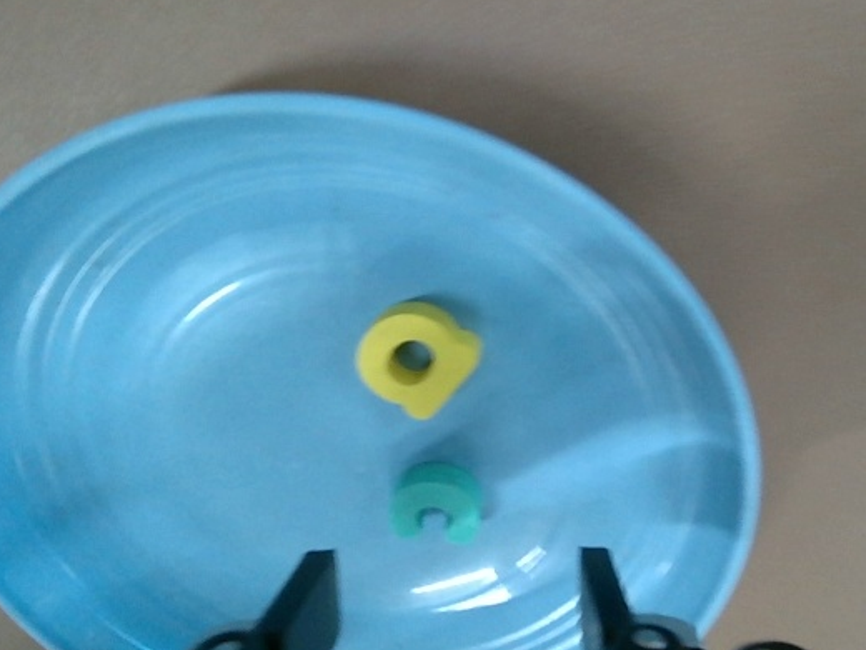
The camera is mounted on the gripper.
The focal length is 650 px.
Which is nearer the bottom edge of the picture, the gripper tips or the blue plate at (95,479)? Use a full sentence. The gripper tips are nearer the bottom of the picture than the blue plate at (95,479).
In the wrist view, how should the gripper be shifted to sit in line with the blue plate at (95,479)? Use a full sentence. Aiming the tool tip at the blue plate at (95,479) without moving forward requires 97 millimeters to the left and 24 millimeters up.
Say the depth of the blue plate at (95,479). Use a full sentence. The camera depth at the blue plate at (95,479) is 170 millimeters.
